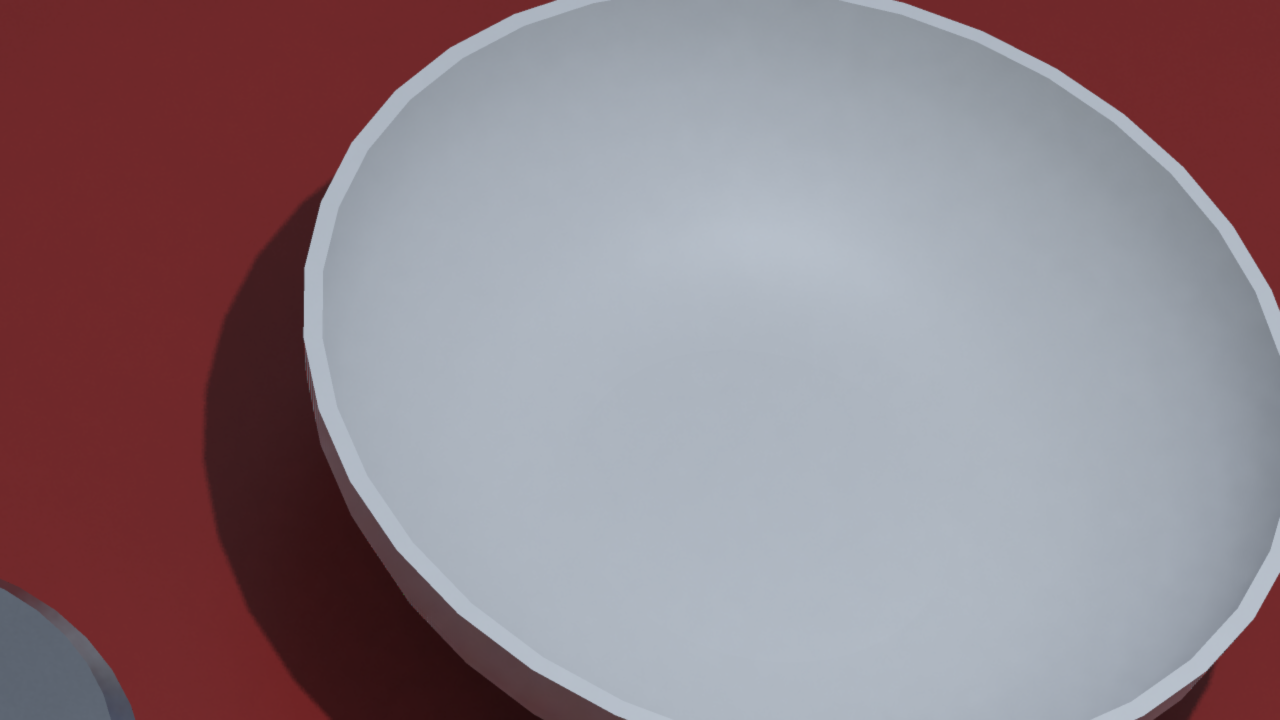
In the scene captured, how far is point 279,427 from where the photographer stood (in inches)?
28.97

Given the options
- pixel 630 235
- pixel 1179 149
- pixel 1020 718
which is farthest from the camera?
pixel 1179 149

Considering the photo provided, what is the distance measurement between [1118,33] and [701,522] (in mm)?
156

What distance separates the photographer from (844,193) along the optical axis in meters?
0.772

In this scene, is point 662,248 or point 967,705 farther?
point 662,248

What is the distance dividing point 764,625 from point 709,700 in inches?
0.76

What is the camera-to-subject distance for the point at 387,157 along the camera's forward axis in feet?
2.384

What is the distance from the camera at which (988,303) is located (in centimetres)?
76.7

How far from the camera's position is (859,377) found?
761 mm

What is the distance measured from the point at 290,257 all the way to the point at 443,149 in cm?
3.8

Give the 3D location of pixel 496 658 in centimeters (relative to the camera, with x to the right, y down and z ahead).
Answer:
(-2.2, 4.5, 66.3)

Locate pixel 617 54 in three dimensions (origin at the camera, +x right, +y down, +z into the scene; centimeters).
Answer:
(-0.4, -5.3, 75.8)

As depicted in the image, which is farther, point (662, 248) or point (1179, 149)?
point (1179, 149)

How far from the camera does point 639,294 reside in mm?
762

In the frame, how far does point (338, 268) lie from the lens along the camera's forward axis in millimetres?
714

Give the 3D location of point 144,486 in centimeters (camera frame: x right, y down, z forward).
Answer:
(-8.2, 2.1, 72.3)

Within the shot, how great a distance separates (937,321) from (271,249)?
0.384 ft

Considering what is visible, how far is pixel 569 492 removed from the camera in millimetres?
733

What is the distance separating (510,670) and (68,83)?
170 millimetres

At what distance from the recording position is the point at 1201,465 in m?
0.736

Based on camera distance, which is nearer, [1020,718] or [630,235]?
[1020,718]

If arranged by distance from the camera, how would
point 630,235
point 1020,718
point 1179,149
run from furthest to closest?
point 1179,149, point 630,235, point 1020,718

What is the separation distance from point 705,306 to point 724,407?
2.2 cm
